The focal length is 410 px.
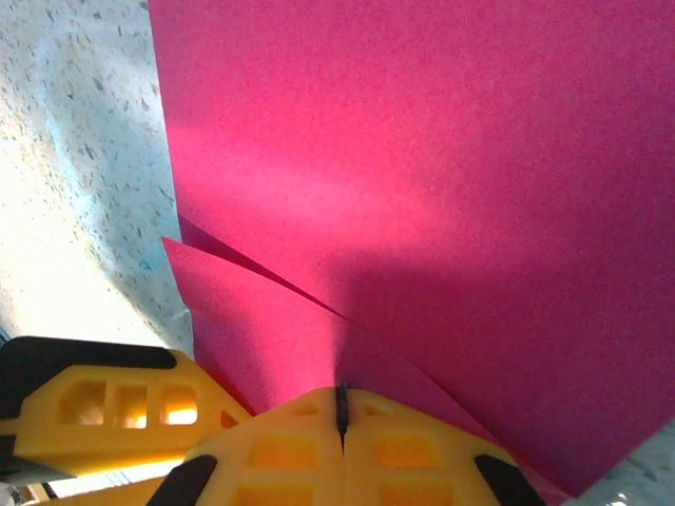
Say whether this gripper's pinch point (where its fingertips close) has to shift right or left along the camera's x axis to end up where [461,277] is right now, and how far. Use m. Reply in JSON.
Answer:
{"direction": "right", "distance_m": 0.017}

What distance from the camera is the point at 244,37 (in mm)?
71

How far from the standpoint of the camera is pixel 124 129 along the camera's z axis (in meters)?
0.108

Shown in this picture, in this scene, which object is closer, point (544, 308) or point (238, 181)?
point (544, 308)

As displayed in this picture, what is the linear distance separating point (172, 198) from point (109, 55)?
37 mm

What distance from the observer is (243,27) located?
70mm

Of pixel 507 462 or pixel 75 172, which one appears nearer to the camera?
pixel 507 462

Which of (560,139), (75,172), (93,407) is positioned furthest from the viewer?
(75,172)

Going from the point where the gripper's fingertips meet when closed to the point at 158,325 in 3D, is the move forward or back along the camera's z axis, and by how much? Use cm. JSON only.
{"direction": "forward", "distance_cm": 5.3}

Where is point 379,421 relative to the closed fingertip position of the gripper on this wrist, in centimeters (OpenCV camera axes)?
(0.6, -0.5, -1.9)

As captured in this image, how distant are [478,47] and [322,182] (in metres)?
0.033

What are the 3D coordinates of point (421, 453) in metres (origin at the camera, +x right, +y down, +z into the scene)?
(0.014, 0.034, 0.071)

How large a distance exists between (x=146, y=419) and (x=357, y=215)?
0.086m

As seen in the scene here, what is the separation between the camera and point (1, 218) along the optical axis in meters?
0.230

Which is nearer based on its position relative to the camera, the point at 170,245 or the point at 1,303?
the point at 170,245

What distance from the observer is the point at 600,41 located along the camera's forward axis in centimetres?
4.2

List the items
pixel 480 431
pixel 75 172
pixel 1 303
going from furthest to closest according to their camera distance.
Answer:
pixel 1 303, pixel 75 172, pixel 480 431

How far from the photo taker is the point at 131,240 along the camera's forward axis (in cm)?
13.3

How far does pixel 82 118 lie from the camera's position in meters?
0.121

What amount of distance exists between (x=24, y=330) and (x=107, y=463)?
29.3 cm

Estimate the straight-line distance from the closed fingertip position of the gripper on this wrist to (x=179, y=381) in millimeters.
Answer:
49

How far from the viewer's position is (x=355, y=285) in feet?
0.256

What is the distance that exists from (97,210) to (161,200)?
0.152 ft

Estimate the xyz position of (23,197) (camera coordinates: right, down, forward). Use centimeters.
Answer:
(-14.5, -2.7, 18.7)

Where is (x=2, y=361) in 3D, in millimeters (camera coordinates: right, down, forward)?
(-75, 23, 91)

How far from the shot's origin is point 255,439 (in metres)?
0.069
